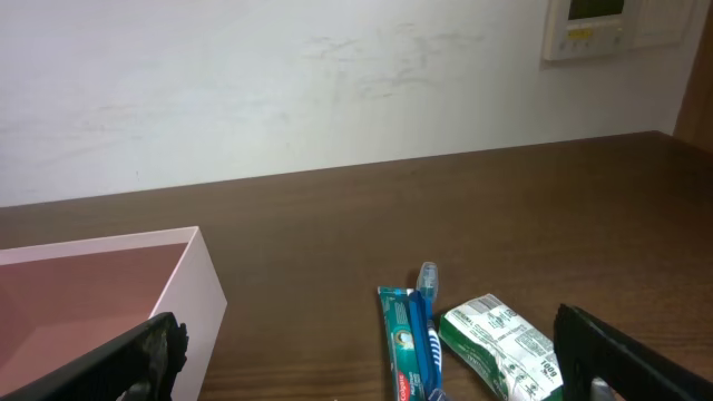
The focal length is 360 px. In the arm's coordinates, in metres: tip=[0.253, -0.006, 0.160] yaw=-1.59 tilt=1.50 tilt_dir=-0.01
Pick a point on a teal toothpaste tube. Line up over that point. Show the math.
Teal toothpaste tube: pixel (392, 295)
Where the gripper would land: below the picture
Gap right in the picture ≈ 0.019 m
Gap up in the picture ≈ 0.180 m
Picture right, in the arm's axes = (cos(yaw), sin(yaw)) = (cos(-1.59), sin(-1.59)) = (-0.019, -1.000)
Picture up, in the arm's axes = (-sin(yaw), cos(yaw)) = (1.000, -0.019)
Move = gap right * picture right + gap up * picture up = 0.019 * (-0.019, -1.000) + 0.180 * (1.000, -0.019) = (0.180, -0.022) m
Target = tip + move = (0.253, -0.006) + (0.180, -0.022) = (0.433, -0.028) m
Distance to move = sqrt(0.180^2 + (-0.022)^2) = 0.181 m
Lined up already (within 0.02 m)? 0.181 >= 0.02, so no
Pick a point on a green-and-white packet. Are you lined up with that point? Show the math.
Green-and-white packet: pixel (506, 350)
Where the gripper would land: below the picture
Gap right in the picture ≈ 0.090 m
Gap up in the picture ≈ 0.100 m
Picture right, in the arm's axes = (cos(yaw), sin(yaw)) = (cos(-1.59), sin(-1.59)) = (-0.019, -1.000)
Picture up, in the arm's axes = (-sin(yaw), cos(yaw)) = (1.000, -0.019)
Move = gap right * picture right + gap up * picture up = 0.090 * (-0.019, -1.000) + 0.100 * (1.000, -0.019) = (0.098, -0.092) m
Target = tip + move = (0.253, -0.006) + (0.098, -0.092) = (0.351, -0.098) m
Distance to move = sqrt(0.098^2 + (-0.092)^2) = 0.134 m
Lined up (within 0.02 m)? 0.134 >= 0.02, so no
